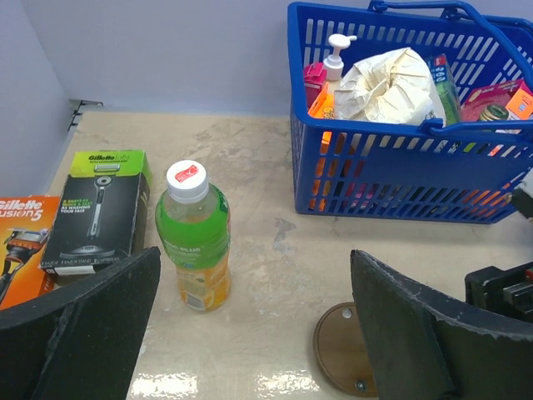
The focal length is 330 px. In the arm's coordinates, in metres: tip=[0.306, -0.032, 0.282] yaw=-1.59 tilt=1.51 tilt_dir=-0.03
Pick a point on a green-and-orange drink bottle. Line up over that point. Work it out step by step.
Green-and-orange drink bottle: at (193, 208)
Where the gripper would land: (244, 375)
Offset right in the picture ≈ -0.045 m
Offset up in the picture ≈ 0.077 m
Picture right, in the arm's axes = (cos(yaw), sin(yaw)) = (cos(-1.59), sin(-1.59)) = (-0.019, -1.000)
Picture up, in the arm's axes = (-sin(yaw), cos(yaw)) = (1.000, -0.019)
Move = offset right · picture right + offset up · picture up = -0.045 · (-0.019, -1.000) + 0.077 · (1.000, -0.019) = (0.078, 0.044) m
New position = tip + move = (0.306, -0.032) + (0.078, 0.044) = (0.384, 0.012) m
Length of the move = √(0.078² + 0.044²) = 0.090 m
Lined up already (within 0.02 m)? 0.090 ≥ 0.02, so no
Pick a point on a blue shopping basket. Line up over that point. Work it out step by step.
Blue shopping basket: at (376, 170)
Where the gripper would land: (244, 375)
Offset right in the picture ≈ 0.150 m
Offset up in the picture ≈ 0.202 m
Picture right, in the arm's axes = (cos(yaw), sin(yaw)) = (cos(-1.59), sin(-1.59)) = (-0.019, -1.000)
Picture up, in the arm's axes = (-sin(yaw), cos(yaw)) = (1.000, -0.019)
Move = offset right · picture right + offset up · picture up = 0.150 · (-0.019, -1.000) + 0.202 · (1.000, -0.019) = (0.199, -0.154) m
New position = tip + move = (0.306, -0.032) + (0.199, -0.154) = (0.505, -0.186) m
Length of the move = √(0.199² + (-0.154)²) = 0.252 m
Lined up already (within 0.02 m)? 0.252 ≥ 0.02, so no
